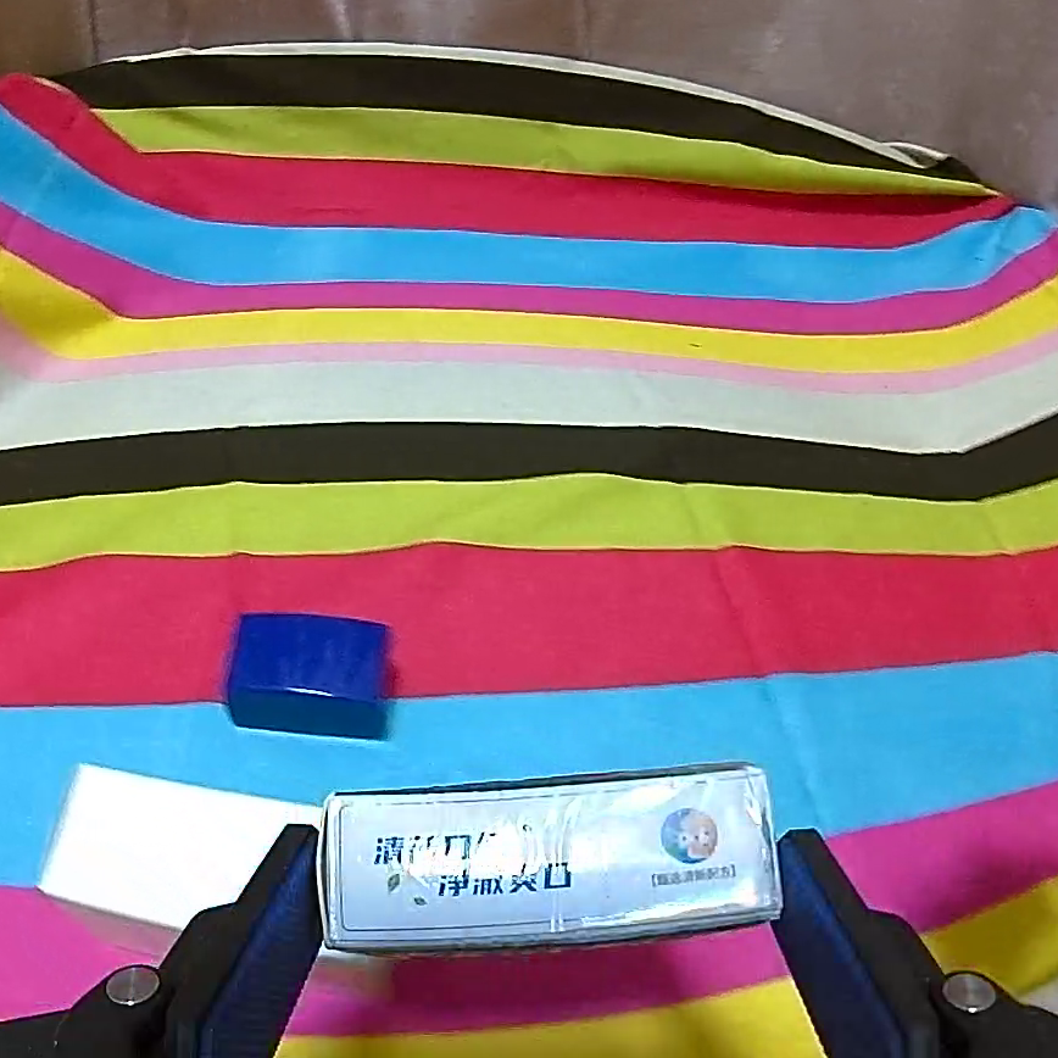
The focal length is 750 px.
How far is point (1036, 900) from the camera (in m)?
0.21
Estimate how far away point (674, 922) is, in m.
0.10
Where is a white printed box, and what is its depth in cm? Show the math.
Pixel: (549, 861)
Opposite edges: (541, 779), (554, 948)
Apparent span = sqrt((554 - 541)^2 + (948 - 779)^2) = 169 px
Real span ≈ 2.5 cm
Distance = focal length * real span / apparent span = 750 * 2.5 / 169 = 11.1 cm
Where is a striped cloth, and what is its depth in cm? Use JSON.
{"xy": [490, 379], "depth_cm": 36.9}
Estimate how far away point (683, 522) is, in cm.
31.5
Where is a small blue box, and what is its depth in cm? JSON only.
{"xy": [308, 673], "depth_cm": 20.8}
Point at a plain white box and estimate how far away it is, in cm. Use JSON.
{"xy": [160, 861], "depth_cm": 14.9}
